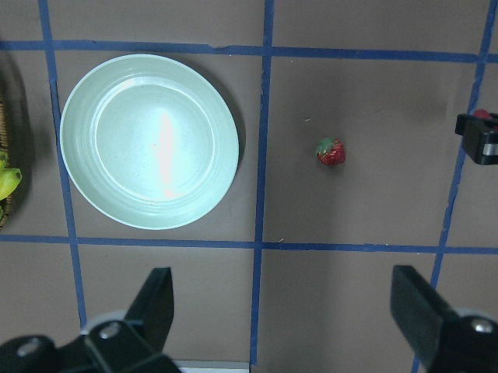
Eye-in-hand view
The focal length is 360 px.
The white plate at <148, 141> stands 2.3 cm high.
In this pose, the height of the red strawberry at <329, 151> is 2.6 cm.
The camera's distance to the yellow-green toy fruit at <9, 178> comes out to 37.6 cm.
